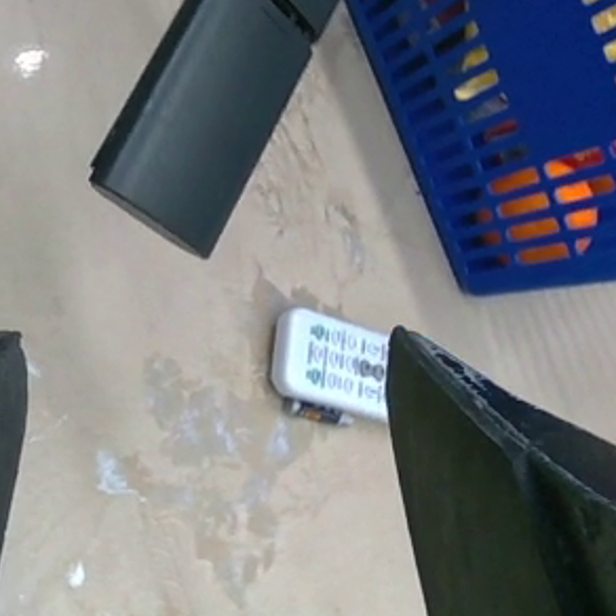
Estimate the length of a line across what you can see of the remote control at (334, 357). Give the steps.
Real size ≈ 5.0 cm
Endpoints: (323, 407), (343, 321)
Apparent size = √((343 - 323)² + (407 - 321)²) = 88 px
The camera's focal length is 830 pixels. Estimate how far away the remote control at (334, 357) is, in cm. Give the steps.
Depth = focal length × real size / apparent size = 830 × 5.0 / 88 = 47.2 cm
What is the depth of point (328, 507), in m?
0.458
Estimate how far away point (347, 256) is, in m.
0.512
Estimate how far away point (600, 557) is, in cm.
6.8
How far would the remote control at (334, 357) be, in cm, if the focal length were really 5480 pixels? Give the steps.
Depth = focal length × real size / apparent size = 5480 × 5.0 / 88 = 311.4 cm
